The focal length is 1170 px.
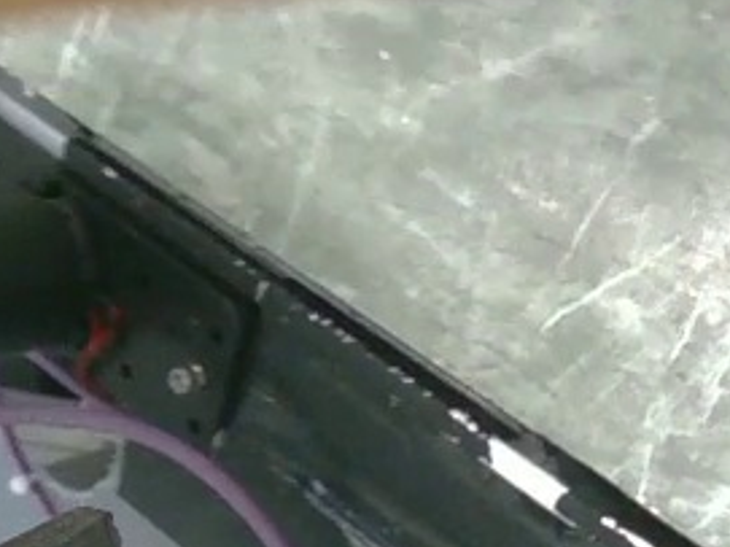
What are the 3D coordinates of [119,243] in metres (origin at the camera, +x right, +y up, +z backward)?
(-0.090, 0.010, -0.452)

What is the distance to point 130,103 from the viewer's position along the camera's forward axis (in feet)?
1.494

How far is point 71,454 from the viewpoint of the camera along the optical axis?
0.507 meters

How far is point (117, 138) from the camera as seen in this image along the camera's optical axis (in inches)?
18.23

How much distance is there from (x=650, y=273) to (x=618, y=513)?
74 millimetres

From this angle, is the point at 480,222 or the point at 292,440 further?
the point at 292,440

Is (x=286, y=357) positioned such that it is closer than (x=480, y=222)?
No

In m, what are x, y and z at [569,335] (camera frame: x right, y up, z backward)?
(0.061, -0.018, -0.340)

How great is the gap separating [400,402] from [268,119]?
106 millimetres

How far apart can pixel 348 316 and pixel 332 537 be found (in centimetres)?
7.9

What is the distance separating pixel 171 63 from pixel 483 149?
0.457 feet

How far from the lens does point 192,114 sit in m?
0.433

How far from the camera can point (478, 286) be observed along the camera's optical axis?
1.179ft

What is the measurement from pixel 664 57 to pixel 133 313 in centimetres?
23.3

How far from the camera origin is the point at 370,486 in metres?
0.403

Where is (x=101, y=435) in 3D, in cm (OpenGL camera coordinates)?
(-10.7, -6.7, -49.3)

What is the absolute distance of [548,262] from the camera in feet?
1.121

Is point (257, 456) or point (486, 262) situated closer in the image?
point (486, 262)

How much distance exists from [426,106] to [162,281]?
5.21 inches

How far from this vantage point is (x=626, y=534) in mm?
336

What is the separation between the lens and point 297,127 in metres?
0.400
